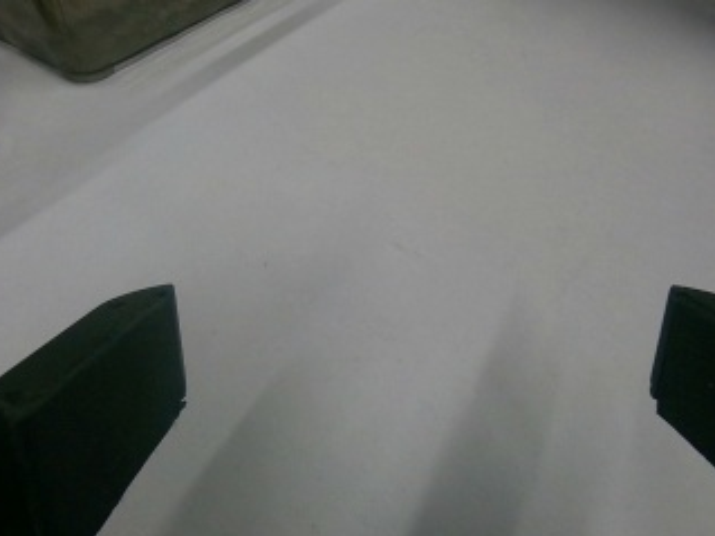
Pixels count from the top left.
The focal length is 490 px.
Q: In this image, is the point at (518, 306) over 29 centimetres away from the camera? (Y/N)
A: N.
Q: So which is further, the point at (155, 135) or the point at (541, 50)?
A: The point at (541, 50).
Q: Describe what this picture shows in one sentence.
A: A mostly empty pale surface is seen between two dark gripper fingers, with part of a brownish-green object with a rounded corner at the top left.
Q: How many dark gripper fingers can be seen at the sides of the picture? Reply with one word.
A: Two
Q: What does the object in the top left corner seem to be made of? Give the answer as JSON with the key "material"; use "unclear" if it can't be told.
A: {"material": "unclear"}
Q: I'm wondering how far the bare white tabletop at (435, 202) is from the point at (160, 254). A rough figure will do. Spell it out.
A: Nine centimetres.
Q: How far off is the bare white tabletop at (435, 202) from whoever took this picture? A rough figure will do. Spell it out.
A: Seventeen centimetres.
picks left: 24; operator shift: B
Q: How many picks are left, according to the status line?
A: 24 picks
